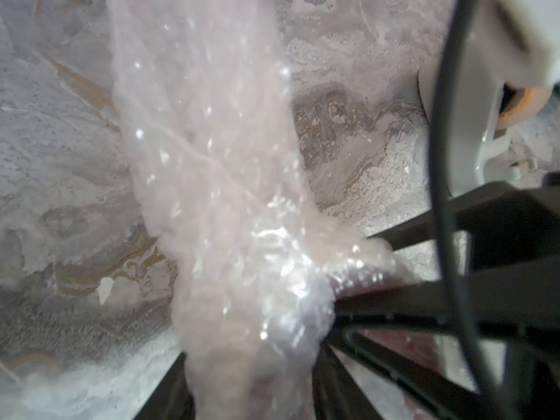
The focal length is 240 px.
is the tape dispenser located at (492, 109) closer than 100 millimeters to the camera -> No.
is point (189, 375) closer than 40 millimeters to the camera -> No.
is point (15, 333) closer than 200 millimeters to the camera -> Yes.
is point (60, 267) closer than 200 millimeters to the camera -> Yes.
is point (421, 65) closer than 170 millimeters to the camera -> No.
